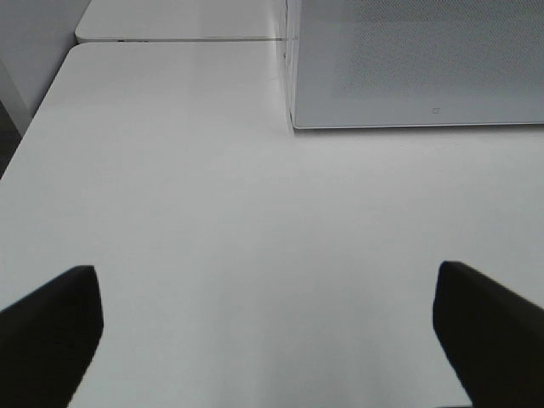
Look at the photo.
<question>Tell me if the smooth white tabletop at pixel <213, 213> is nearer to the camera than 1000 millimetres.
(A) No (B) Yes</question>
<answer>B</answer>
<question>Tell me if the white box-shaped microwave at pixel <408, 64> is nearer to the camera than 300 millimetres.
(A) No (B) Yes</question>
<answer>A</answer>
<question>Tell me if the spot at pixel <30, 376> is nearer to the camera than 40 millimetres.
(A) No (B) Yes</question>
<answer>A</answer>
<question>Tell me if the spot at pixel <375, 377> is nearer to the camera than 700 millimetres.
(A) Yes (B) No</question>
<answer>A</answer>
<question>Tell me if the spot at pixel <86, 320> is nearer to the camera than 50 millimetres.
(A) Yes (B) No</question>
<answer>B</answer>
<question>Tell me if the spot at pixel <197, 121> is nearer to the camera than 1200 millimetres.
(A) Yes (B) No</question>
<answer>A</answer>
